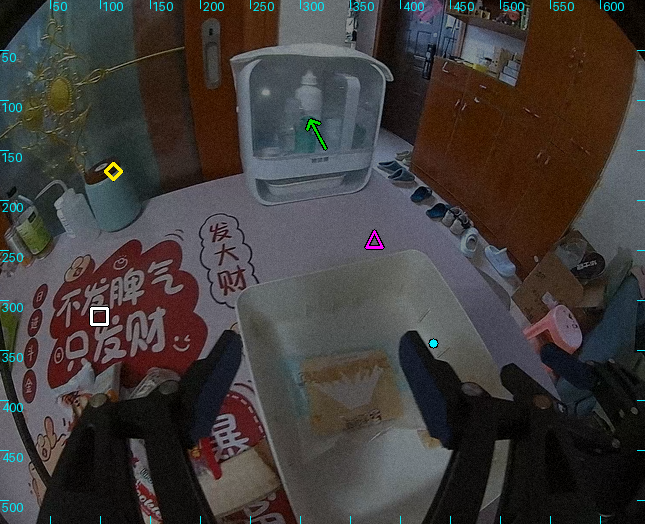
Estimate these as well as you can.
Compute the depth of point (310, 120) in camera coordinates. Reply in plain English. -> Estimated at 43.2 cm.
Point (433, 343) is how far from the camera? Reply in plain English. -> Depth: 33.5 cm.
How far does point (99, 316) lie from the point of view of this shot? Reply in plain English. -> I'd estimate 31.3 cm.
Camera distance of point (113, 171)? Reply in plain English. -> Depth: 37.4 cm.
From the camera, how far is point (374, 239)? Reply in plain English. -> Roughly 47.2 cm from the viewpoint.
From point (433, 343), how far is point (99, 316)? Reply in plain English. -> That's roughly 52.0 cm.
